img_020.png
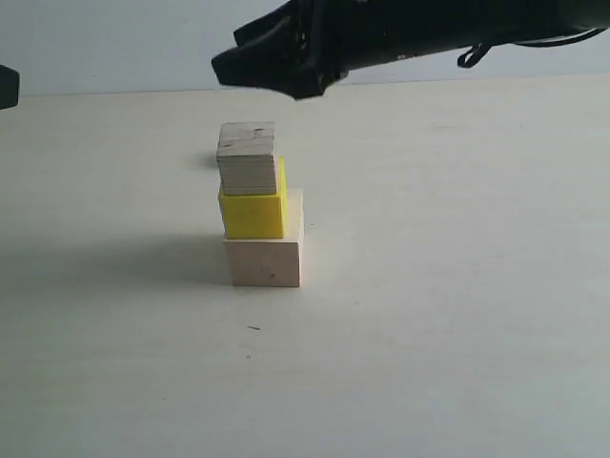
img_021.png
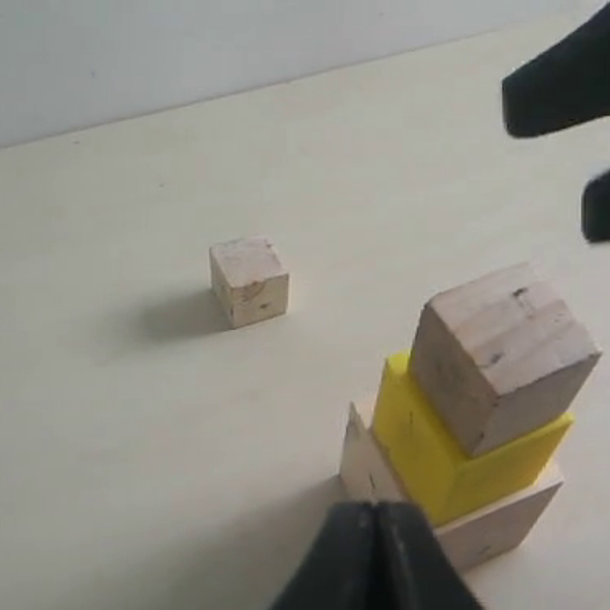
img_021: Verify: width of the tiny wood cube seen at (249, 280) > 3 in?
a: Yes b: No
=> b
